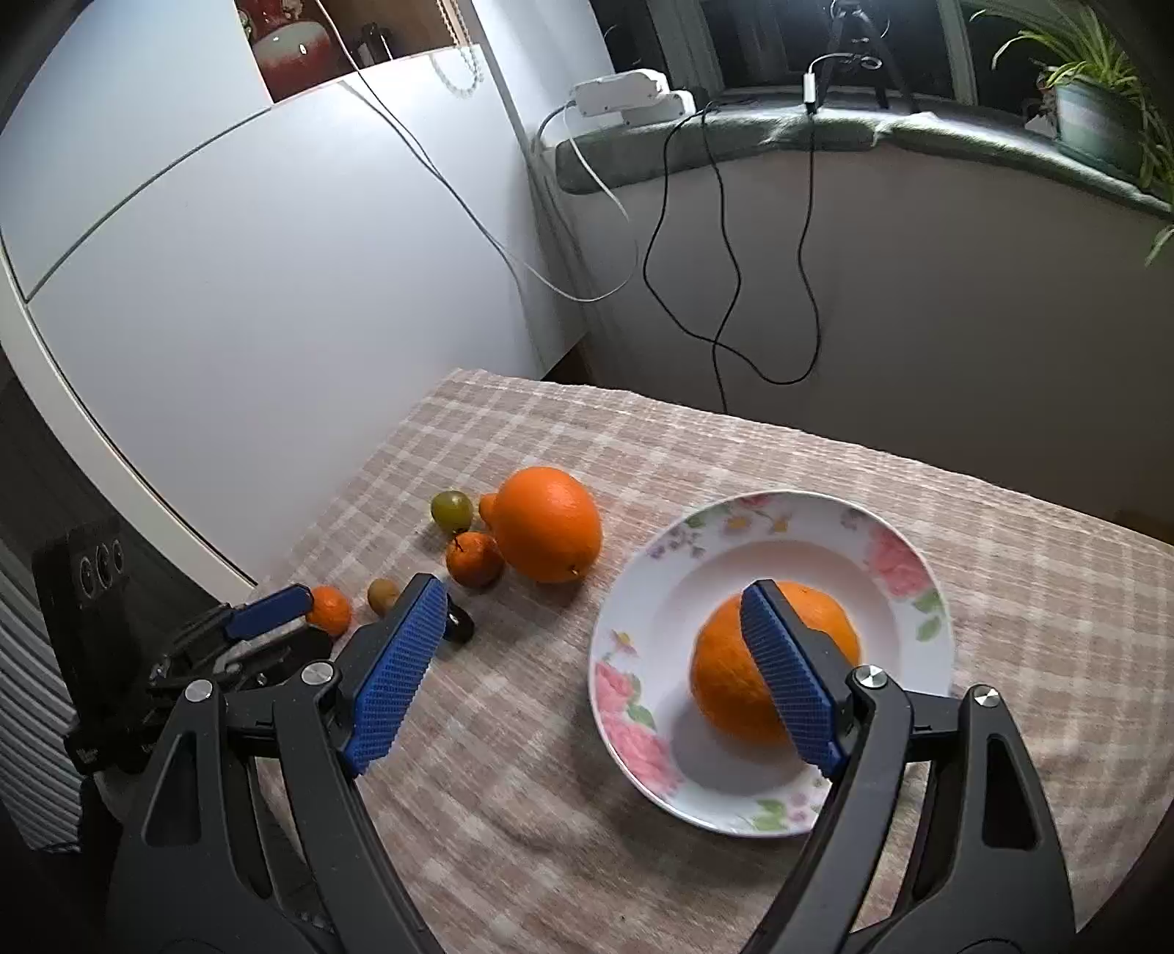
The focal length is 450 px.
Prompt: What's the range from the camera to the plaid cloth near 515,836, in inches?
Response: 6.8 inches

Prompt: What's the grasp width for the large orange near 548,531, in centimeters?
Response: 6.4 centimeters

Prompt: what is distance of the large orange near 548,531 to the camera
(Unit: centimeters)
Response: 24.5 centimeters

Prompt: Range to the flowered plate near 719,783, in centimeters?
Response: 15.7 centimeters

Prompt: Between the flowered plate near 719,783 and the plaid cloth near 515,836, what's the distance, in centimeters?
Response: 11.0 centimeters

